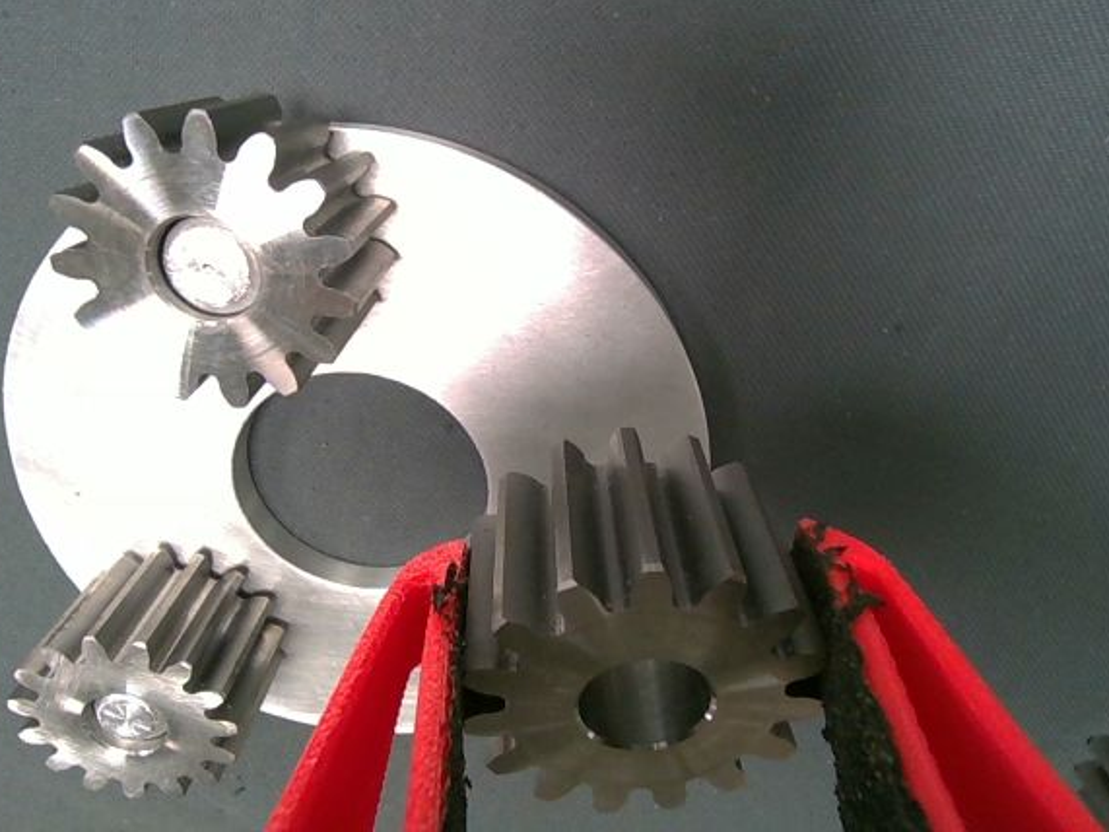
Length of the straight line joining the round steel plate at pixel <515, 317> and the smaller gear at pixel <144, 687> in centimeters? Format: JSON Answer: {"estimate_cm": 9.5}
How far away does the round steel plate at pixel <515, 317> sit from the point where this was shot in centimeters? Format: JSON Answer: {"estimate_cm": 13.5}
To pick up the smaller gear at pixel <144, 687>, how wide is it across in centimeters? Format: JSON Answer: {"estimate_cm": 4.1}
